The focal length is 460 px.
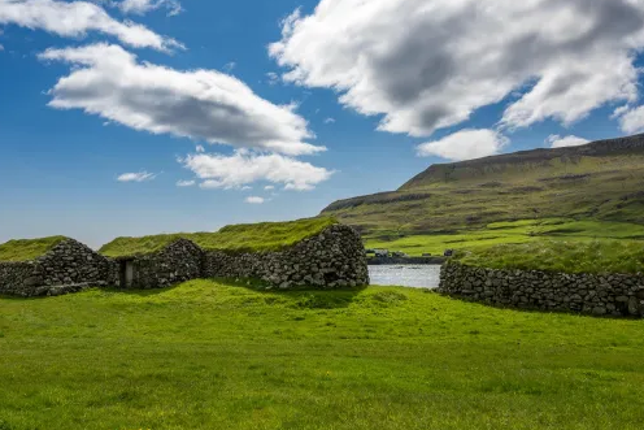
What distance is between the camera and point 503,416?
11.3m

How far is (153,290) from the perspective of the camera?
40792 mm

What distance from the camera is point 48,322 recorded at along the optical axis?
2681 centimetres

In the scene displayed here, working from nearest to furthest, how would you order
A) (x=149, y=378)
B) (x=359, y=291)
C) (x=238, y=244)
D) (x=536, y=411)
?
(x=536, y=411)
(x=149, y=378)
(x=359, y=291)
(x=238, y=244)

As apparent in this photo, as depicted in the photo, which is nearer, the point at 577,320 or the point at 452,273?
the point at 577,320

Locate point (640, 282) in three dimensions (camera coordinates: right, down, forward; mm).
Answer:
(19453, 4161, 28971)

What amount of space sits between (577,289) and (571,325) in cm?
547

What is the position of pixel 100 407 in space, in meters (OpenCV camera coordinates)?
(-5.78, 5.03, 11.85)

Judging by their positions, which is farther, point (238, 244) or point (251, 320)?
point (238, 244)

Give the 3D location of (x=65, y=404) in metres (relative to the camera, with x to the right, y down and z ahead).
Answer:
(-6.73, 4.99, 11.88)

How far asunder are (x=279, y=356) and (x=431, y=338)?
848cm

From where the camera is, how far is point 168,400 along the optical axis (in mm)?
12319

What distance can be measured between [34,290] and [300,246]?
25.0 m

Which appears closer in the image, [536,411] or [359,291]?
[536,411]

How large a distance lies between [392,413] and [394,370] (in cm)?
440

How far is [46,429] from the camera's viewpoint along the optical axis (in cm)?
1034

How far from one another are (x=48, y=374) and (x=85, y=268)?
111 feet

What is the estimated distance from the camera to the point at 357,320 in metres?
27.1

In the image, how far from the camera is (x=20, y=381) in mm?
13732

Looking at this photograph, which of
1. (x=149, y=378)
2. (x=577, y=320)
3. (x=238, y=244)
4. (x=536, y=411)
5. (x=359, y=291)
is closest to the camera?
(x=536, y=411)

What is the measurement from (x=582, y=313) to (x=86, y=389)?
28879 mm

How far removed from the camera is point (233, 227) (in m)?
50.3

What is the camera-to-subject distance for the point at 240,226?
162 feet
